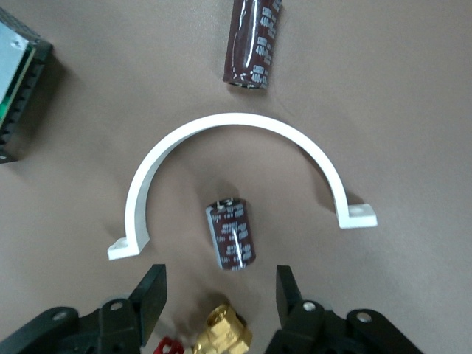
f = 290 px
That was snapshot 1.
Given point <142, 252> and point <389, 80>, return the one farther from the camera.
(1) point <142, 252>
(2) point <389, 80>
(1) point <142, 252>
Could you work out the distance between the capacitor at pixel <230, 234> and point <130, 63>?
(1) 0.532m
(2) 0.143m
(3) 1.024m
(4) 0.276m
(2) 0.143m
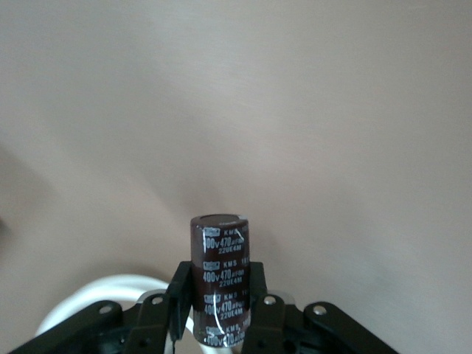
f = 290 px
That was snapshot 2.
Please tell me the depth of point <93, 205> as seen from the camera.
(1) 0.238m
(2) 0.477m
(1) 0.238m
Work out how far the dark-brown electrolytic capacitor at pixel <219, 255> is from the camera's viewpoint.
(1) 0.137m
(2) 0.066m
(1) 0.137m
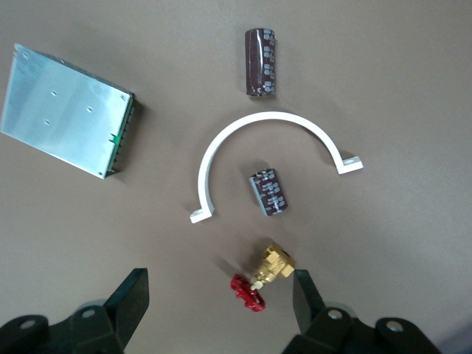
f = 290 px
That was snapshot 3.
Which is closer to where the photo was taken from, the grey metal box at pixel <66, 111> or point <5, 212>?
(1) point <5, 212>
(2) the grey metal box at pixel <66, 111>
(2) the grey metal box at pixel <66, 111>
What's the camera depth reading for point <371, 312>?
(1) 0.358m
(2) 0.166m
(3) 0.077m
(1) 0.358m
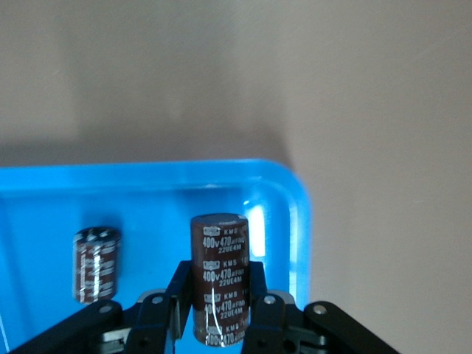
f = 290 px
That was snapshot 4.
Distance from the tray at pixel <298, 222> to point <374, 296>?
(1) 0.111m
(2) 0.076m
(1) 0.111m
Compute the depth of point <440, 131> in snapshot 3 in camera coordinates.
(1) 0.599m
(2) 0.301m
(2) 0.301m
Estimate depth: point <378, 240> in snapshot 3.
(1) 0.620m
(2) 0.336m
(2) 0.336m
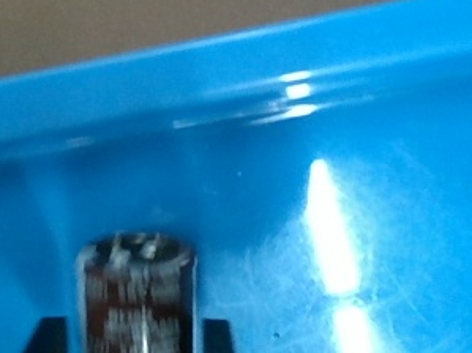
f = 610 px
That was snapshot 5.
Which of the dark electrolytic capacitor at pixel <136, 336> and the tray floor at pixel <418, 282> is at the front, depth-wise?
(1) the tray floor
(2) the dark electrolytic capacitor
(2) the dark electrolytic capacitor
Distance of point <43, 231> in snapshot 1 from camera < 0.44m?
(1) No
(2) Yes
(2) Yes
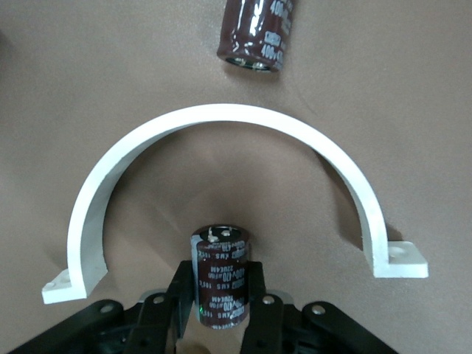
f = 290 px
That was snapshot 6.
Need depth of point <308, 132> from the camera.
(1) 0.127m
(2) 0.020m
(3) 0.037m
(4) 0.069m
(1) 0.127m
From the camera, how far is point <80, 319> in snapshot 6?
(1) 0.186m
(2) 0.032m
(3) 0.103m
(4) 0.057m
(3) 0.103m
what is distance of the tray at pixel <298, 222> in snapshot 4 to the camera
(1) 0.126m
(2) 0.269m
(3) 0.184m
(3) 0.184m
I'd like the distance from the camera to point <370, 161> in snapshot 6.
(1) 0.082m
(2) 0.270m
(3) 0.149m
(3) 0.149m
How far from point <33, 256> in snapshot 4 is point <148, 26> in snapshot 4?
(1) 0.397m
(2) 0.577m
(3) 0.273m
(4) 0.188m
(4) 0.188m
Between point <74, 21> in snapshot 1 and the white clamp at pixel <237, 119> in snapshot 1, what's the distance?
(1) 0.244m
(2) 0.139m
(2) 0.139m
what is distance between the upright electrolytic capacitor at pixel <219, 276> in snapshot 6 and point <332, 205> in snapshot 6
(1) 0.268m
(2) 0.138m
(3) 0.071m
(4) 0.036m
(3) 0.071m
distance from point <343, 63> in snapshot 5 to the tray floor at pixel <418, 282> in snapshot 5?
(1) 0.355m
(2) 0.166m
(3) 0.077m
(3) 0.077m
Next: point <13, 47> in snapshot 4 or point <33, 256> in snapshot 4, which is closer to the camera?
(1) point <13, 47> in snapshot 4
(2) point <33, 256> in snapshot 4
(1) point <13, 47> in snapshot 4
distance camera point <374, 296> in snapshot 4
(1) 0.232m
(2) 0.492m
(1) 0.232m
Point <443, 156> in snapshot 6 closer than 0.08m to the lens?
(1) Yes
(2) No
(2) No
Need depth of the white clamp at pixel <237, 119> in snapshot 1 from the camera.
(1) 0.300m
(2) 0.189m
(2) 0.189m
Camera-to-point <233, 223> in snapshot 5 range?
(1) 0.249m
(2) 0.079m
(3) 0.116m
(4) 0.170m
(4) 0.170m
